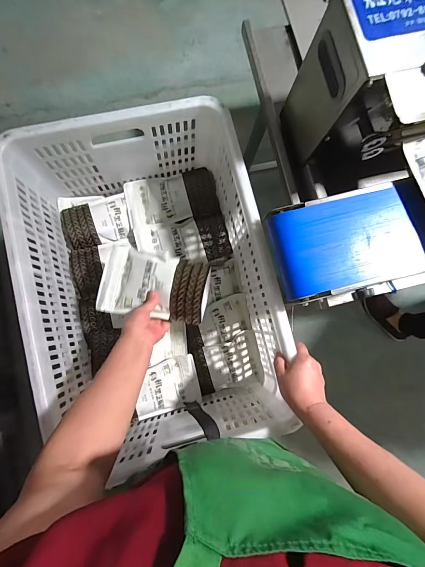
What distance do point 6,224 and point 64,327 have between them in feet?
0.729

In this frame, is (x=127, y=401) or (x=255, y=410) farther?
(x=255, y=410)

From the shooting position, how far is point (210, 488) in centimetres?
22.8

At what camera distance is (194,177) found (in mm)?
741

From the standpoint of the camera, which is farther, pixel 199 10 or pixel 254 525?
pixel 199 10

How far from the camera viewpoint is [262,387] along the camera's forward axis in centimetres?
70.6

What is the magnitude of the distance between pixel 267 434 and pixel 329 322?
3.006 ft

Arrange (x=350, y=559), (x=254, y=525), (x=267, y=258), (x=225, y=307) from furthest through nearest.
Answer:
(x=225, y=307) > (x=267, y=258) > (x=254, y=525) > (x=350, y=559)

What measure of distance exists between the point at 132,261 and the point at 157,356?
23.8 centimetres

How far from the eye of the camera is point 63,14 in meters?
1.364

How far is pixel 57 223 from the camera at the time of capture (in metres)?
0.685

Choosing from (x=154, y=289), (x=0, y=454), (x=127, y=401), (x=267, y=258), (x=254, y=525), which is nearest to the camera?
(x=254, y=525)

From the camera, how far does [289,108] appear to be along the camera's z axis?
58.1cm

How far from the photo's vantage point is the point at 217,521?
206 mm

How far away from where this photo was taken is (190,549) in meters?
0.180

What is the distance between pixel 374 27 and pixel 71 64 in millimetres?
1260

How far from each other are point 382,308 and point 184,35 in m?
1.439

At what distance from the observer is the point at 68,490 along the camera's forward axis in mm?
292

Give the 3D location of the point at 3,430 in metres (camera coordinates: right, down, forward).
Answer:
(-0.723, 0.508, 1.048)

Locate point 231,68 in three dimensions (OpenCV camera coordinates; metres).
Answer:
(0.079, -0.918, 1.295)

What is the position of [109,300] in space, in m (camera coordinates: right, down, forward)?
(-0.206, 0.034, 0.606)

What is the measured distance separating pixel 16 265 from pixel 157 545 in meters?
0.458

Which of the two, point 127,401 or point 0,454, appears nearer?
point 127,401
